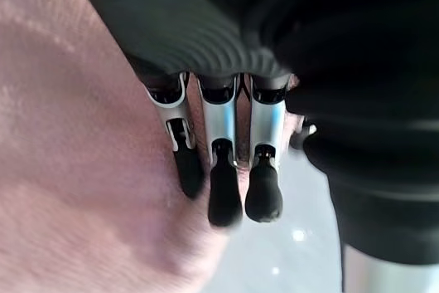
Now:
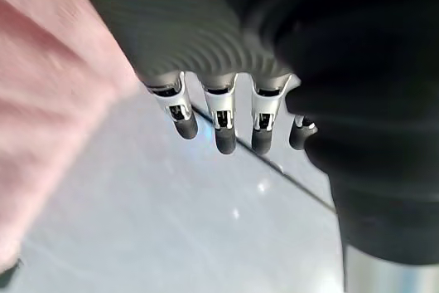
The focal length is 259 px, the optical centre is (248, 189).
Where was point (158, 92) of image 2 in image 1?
on the gripper
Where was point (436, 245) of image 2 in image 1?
on the gripper
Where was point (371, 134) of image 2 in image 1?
on the gripper
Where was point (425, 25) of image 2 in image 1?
on the gripper
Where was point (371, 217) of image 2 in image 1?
on the gripper
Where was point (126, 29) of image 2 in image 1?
on the gripper
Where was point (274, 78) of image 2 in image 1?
on the gripper
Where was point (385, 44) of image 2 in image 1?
on the gripper
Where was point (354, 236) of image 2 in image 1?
on the gripper
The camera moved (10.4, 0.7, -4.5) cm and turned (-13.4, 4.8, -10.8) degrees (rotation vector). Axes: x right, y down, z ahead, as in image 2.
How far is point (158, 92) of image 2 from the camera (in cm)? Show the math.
In image 1: it moves with the camera, so can't triangulate
Depth by eye ≈ 12.7 cm
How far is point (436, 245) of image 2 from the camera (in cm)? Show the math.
In image 1: it moves with the camera, so can't triangulate
Depth by eye ≈ 6.5 cm
